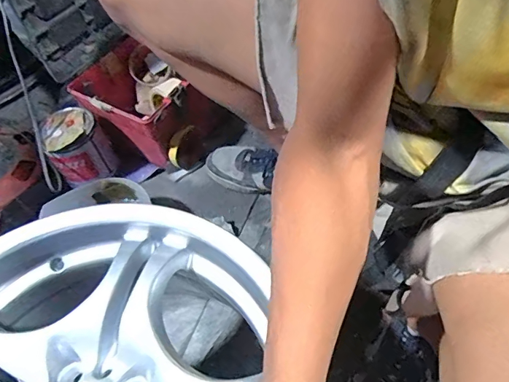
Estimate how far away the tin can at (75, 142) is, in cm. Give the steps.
Edge pixels: (60, 109), (104, 178)
Physical span ≈ 15.0 cm
Span in pixels = √((104 - 60)² + (178 - 109)²) = 82 px
Focal length ≈ 420 px
Distance = focal length · physical span / span in pixels = 420 · 15.0 / 82 = 76.8 cm
